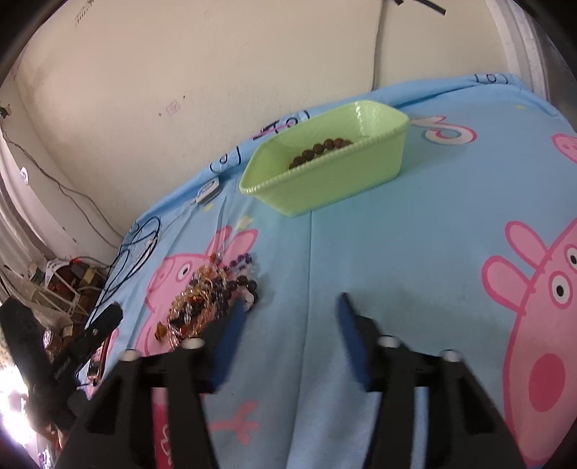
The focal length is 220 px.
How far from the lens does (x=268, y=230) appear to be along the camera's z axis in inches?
9.13

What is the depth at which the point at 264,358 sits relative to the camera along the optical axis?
0.135m

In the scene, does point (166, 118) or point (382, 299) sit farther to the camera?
point (166, 118)

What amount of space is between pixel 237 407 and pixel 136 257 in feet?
1.595

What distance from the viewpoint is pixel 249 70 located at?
312mm

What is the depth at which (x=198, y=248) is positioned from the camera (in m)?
0.293

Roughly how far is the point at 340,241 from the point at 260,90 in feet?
1.150

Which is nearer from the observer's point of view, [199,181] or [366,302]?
[366,302]

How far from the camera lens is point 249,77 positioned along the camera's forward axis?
32.3 centimetres

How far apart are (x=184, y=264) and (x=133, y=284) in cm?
17.9

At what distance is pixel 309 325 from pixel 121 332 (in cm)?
32.2

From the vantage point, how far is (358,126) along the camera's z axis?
0.884 ft

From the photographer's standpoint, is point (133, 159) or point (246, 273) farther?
point (133, 159)

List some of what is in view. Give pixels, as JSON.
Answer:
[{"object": "dark bead bracelet", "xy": [321, 148]}]

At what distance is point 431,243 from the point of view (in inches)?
5.07

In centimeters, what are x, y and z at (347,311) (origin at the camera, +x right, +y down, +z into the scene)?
(2.8, 3.1, 10.2)

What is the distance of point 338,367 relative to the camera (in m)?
0.110

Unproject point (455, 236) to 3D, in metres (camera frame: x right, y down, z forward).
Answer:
(0.113, -0.007, 0.121)
